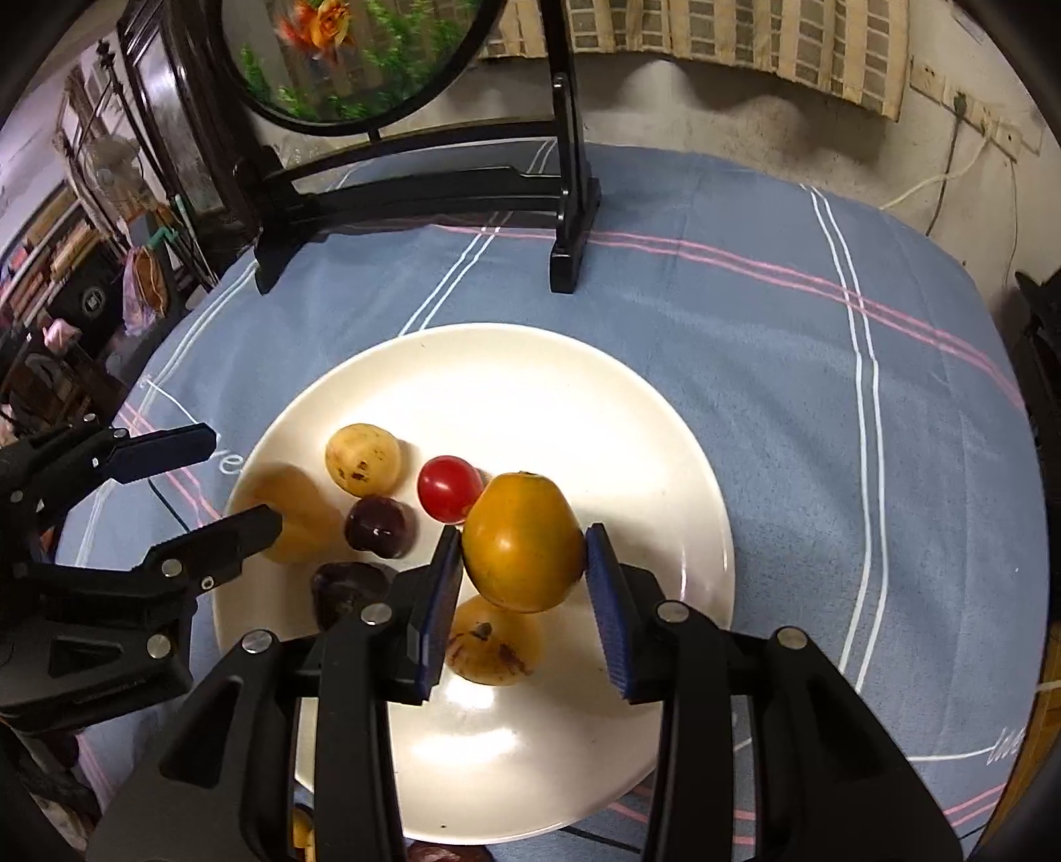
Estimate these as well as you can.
Estimate the distance from the camera to the smooth yellow-orange oval fruit at (521, 540).
Estimated at 10.0 cm.
How wide do my fingers need to spread to hold the smooth yellow-orange oval fruit at (521, 540)?
Probably around 3.3 cm.
Measure how far the tan fruit at (363, 456) and the tomato at (447, 483) are from each other.
Roughly 4.4 cm.
What's the depth of the tan fruit at (363, 456) in this frame?
I'd estimate 18.1 cm.
If you measured straight from the smooth yellow-orange oval fruit at (521, 540) to the white plate at (488, 764) with a ruler, what would you get?
Around 11.7 cm, point to point.
